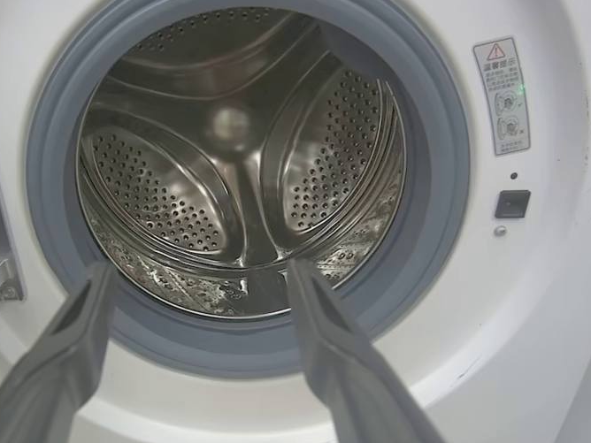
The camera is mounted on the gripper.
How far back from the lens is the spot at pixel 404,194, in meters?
0.411 m
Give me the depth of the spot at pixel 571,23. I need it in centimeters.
31.3 cm
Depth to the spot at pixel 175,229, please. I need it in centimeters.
75.1 cm
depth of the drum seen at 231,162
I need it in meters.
0.717 m
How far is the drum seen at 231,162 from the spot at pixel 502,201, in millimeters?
439 mm
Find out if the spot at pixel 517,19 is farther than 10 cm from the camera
Yes
